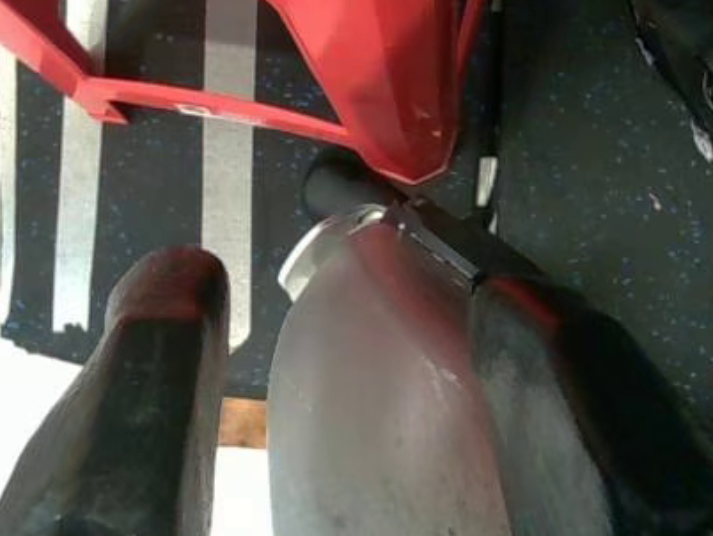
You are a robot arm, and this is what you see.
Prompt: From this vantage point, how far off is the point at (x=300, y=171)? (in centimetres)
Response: About 64.1 cm

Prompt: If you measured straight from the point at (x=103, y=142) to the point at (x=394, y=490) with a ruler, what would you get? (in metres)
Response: About 0.600 m

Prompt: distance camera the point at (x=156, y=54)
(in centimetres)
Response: About 65.1 cm

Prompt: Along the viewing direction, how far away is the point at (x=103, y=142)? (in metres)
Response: About 0.645 m

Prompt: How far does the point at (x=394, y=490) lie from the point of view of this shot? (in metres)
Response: About 0.118 m

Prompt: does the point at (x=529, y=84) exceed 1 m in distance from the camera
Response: No

